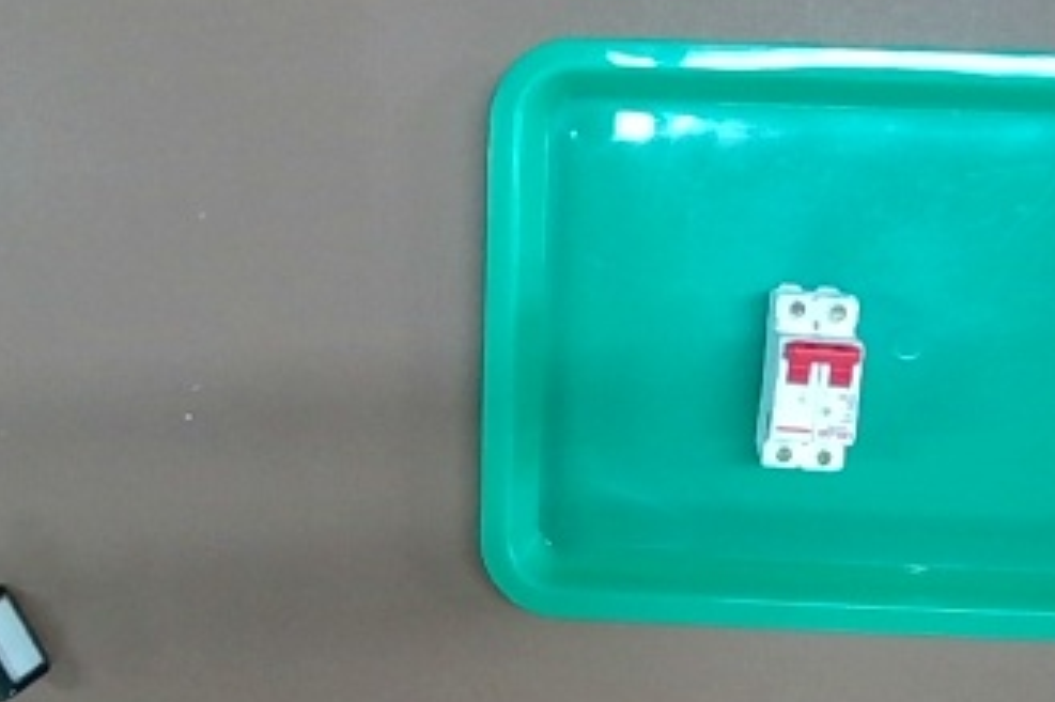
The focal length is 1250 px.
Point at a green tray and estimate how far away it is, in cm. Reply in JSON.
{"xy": [1008, 514], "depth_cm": 58.8}
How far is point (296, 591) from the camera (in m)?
0.611
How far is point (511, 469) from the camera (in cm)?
57.9
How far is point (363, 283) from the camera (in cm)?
58.9
